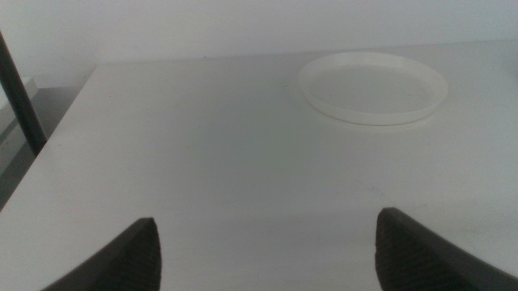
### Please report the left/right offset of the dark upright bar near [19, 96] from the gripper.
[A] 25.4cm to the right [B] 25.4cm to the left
B

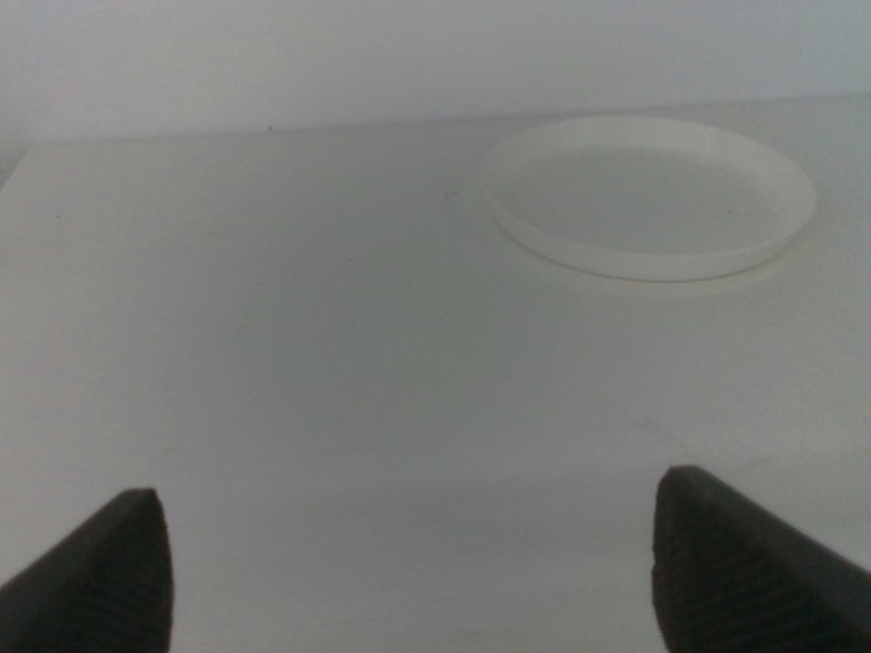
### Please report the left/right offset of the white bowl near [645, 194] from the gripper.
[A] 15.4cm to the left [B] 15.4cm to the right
B

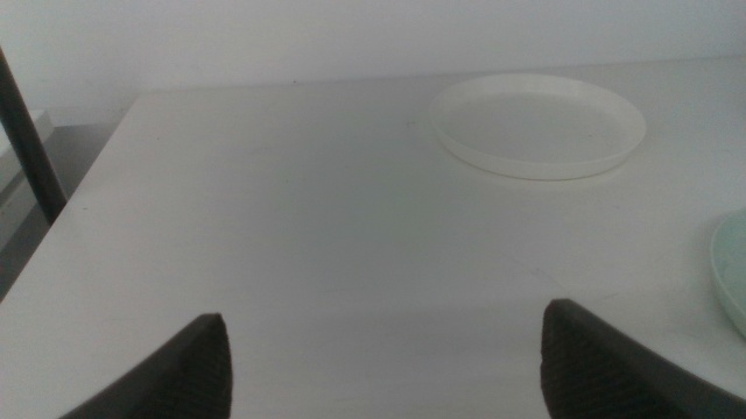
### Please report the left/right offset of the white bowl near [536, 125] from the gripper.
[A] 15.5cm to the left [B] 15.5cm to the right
B

